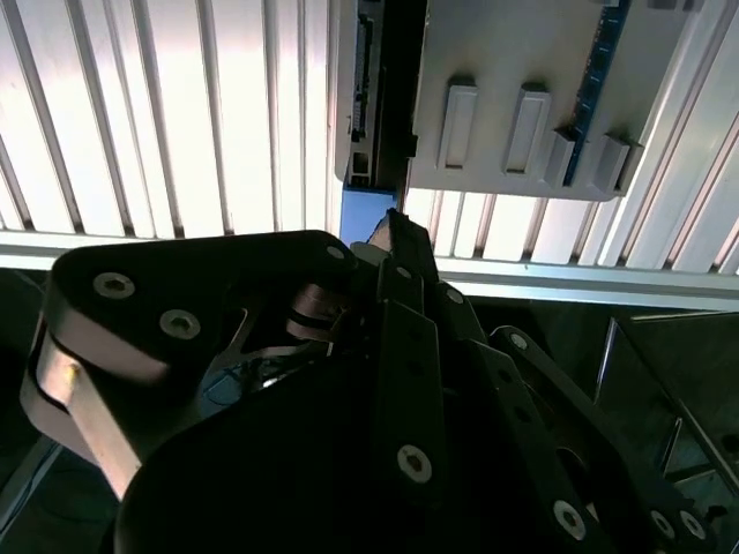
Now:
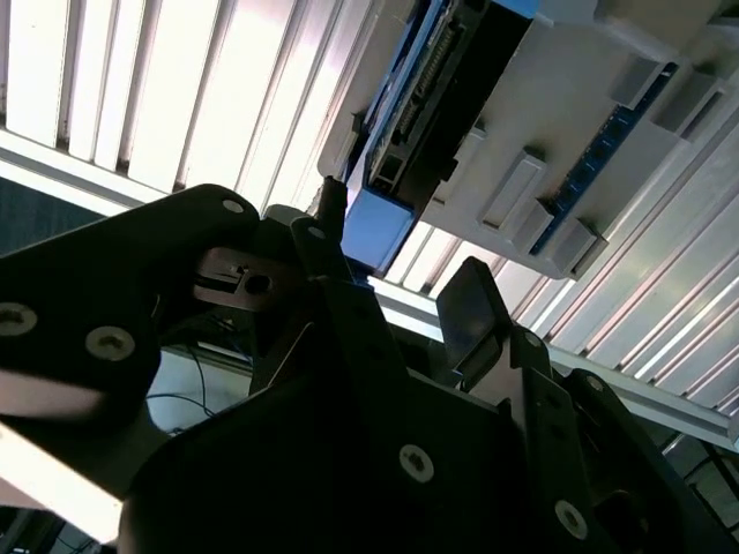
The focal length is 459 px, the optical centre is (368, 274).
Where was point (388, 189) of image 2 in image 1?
[367, 182]
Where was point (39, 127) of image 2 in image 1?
[107, 223]
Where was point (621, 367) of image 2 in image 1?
[717, 267]
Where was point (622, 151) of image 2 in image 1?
[629, 49]
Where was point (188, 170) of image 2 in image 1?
[232, 215]
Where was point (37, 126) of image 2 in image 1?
[105, 223]
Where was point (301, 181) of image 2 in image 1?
[328, 195]
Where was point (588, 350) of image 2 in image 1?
[671, 260]
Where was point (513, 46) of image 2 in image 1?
[422, 18]
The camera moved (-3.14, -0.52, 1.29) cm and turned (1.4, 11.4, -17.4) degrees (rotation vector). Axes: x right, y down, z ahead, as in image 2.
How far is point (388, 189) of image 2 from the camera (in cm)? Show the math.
In image 1: (367, 182)
Lens distortion: small
Without the rotation = (367, 182) rotated by (-1.4, -11.4, 17.4) degrees = (303, 182)
Disparity in x = 303 − 388 = -85 px
Pixels from centre = 303 − 368 = -65 px
Depth = (focal length × move right − pixels from centre × move ahead) / disparity = (459 × (-3.14) − (-65) × 1.29) / (-85) = (-1441.26 − (-83.85)) / (-85) = -1357.41 / (-85) = 16.0 cm
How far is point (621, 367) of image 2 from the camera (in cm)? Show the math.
In image 1: (717, 267)
Lens distortion: small
Without the rotation = (717, 267) rotated by (-1.4, -11.4, 17.4) degrees = (579, 358)
Disparity in x = 579 − 621 = -42 px
Pixels from centre = 579 − 368 = 211 px
Depth = (focal length × move right − pixels from centre × move ahead) / disparity = (459 × (-3.14) − 211 × 1.29) / (-42) = (-1441.26 − 272.19) / (-42) = -1713.45 / (-42) = 40.8 cm
